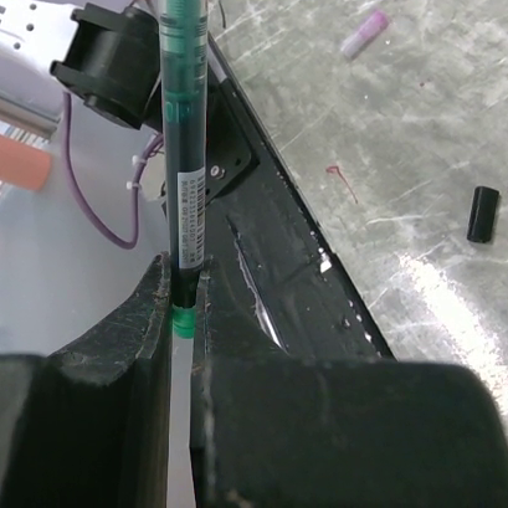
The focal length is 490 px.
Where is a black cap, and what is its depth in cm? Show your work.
Pixel: (487, 198)
Opposite edges: (478, 243), (488, 188)
Size in the image = √((488 − 478)² + (243 − 188)²) = 56 px
Actual size ≈ 3.2 cm
Depth = focal length × actual size / size in the image = 490 × 3.2 / 56 = 28.0 cm
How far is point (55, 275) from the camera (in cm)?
61.8
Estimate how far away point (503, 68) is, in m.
0.29
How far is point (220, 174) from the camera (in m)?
0.44
